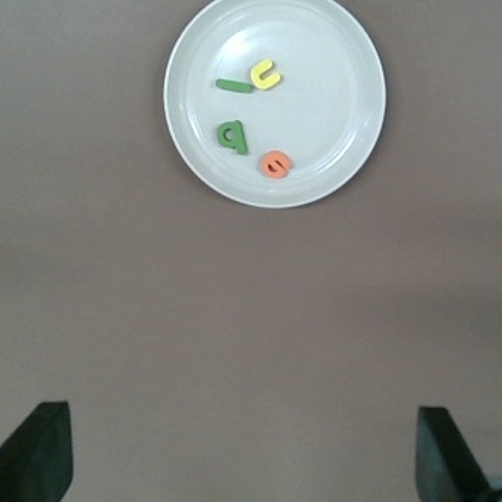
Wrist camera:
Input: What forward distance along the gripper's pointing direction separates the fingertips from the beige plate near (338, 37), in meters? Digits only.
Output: 0.381
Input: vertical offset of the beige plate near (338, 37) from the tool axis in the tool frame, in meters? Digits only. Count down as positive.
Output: -0.166
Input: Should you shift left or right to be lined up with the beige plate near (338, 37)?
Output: right
